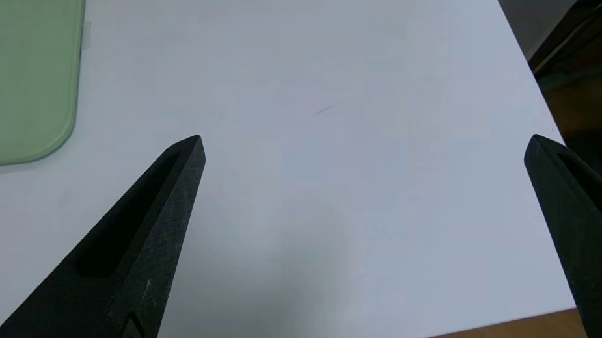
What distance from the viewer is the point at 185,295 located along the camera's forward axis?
289 mm

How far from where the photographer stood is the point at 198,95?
0.355 m

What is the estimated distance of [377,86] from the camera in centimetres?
36.6

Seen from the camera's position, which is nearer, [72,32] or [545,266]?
[545,266]

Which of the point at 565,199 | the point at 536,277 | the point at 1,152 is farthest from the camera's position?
the point at 1,152

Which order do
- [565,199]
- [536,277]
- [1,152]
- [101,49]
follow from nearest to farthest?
[565,199] < [536,277] < [1,152] < [101,49]

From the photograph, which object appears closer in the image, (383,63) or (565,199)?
(565,199)

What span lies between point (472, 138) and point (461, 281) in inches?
4.82

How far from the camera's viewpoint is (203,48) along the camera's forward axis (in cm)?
37.6

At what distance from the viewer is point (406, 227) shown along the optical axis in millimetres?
313

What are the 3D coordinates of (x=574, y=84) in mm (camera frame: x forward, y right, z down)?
(1272, 865, -266)

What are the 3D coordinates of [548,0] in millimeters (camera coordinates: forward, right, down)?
(828, 507, -346)

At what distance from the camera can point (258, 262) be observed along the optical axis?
299mm

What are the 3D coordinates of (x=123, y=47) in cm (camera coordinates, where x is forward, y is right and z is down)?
(37.2, -15.3, -10.5)

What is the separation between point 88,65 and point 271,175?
18.4 centimetres

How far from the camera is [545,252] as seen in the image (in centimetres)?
30.9

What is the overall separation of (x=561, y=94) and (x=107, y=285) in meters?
1.471

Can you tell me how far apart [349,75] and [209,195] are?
16.0cm

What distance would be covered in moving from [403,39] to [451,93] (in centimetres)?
7.1

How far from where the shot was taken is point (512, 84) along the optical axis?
0.374m

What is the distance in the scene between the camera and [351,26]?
15.52 inches

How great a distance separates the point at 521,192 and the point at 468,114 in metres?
0.079

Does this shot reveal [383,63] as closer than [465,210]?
No
